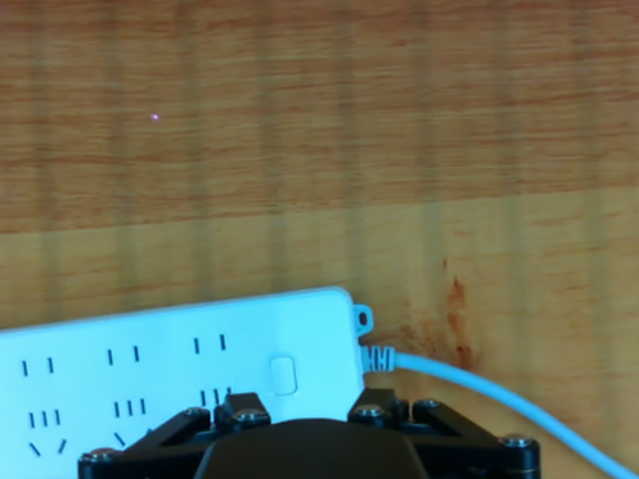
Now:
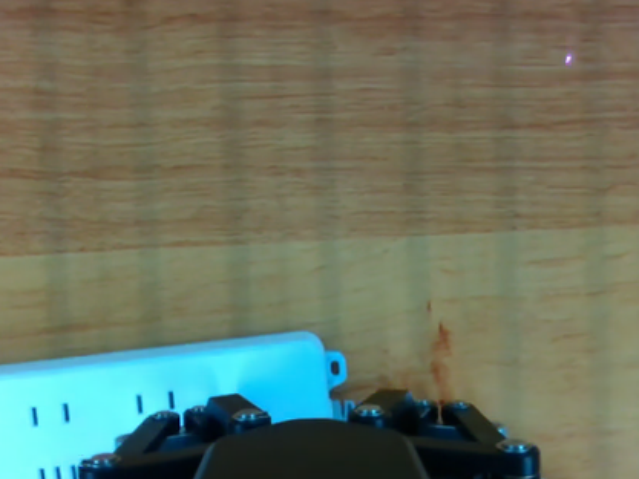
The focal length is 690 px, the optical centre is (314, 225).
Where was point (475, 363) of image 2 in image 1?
[487, 313]
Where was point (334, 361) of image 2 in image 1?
[362, 313]
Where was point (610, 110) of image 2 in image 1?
[601, 85]
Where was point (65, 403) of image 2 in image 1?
[135, 345]
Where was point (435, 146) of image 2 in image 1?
[445, 122]
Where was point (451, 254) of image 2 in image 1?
[462, 217]
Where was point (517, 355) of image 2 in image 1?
[525, 306]
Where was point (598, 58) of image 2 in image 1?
[587, 40]
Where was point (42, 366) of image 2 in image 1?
[114, 316]
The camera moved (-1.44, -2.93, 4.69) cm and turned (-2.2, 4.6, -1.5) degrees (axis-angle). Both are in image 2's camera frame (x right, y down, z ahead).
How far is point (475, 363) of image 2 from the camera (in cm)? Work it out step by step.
In image 1: (487, 313)
Lens distortion: small
Corrected for the turn = (487, 313) rotated by (2.2, -4.6, 1.5) degrees = (427, 289)
Shift in y = 289 - 363 = -74 px
Pixels from centre = 289 - 225 = 64 px
Depth = (focal length * move down - pixels from centre * move ahead) / shift = (690 * (-2.93) - 64 * 4.69) / (-74) = (-2021.7 - 300.16) / (-74) = -2321.86 / (-74) = 31.4 cm
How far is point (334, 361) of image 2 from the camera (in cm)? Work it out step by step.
In image 1: (362, 313)
Lens distortion: small
Corrected for the turn = (362, 313) rotated by (2.2, -4.6, 1.5) degrees = (304, 287)
Shift in y = 287 - 361 = -74 px
Pixels from centre = 287 - 225 = 62 px
Depth = (focal length * move down - pixels from centre * move ahead) / shift = (690 * (-2.93) - 62 * 4.69) / (-74) = (-2021.7 - 290.78) / (-74) = -2312.48 / (-74) = 31.2 cm
